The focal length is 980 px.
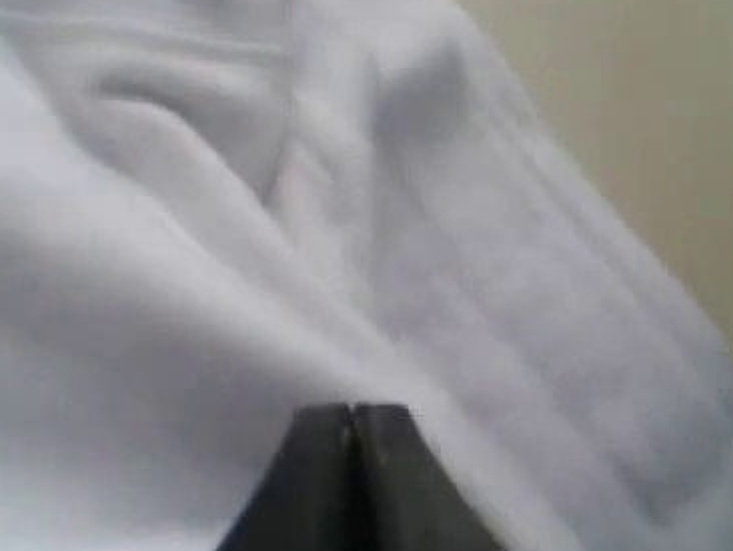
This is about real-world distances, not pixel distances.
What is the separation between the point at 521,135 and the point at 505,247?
0.080 feet

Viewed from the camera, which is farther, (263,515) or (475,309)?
(475,309)

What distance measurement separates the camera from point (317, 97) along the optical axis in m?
0.188

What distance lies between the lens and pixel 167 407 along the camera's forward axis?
16.7 centimetres

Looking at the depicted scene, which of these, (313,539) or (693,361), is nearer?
(313,539)

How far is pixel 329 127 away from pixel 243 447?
6.2 cm

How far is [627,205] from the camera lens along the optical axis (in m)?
0.199

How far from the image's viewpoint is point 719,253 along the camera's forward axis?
0.200m

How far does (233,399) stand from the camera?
0.546ft

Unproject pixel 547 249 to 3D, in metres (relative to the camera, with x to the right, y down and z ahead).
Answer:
(0.035, -0.005, 0.193)

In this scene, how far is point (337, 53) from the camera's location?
191 mm

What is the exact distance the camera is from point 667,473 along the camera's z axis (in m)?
0.184

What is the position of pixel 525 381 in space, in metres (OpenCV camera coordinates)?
(0.029, 0.020, 0.185)

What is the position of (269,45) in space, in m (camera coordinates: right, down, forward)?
(-0.019, -0.045, 0.188)

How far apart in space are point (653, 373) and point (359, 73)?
3.13 inches

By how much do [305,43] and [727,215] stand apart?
9.2cm

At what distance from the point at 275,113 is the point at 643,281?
78 mm

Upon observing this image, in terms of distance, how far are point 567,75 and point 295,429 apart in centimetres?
12.2

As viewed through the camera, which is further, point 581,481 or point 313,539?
point 581,481

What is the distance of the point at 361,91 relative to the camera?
0.619 ft

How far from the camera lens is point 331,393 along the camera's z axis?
6.57 inches
